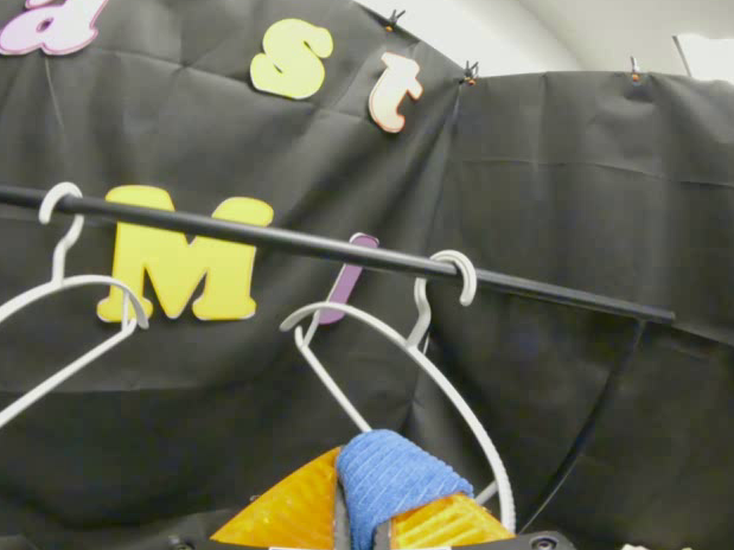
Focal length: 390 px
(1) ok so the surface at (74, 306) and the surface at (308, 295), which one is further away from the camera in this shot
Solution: the surface at (308, 295)
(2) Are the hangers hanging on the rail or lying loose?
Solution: Hanging on the rail
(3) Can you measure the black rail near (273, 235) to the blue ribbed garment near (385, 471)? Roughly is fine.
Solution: about 185 millimetres
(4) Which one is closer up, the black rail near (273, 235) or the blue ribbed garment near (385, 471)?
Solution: the blue ribbed garment
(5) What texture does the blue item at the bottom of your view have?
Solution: It has a ribbed texture with raised parallel lines.
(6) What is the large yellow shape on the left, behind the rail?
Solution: A letter M
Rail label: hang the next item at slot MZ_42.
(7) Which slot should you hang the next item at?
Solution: Slot MZ_42
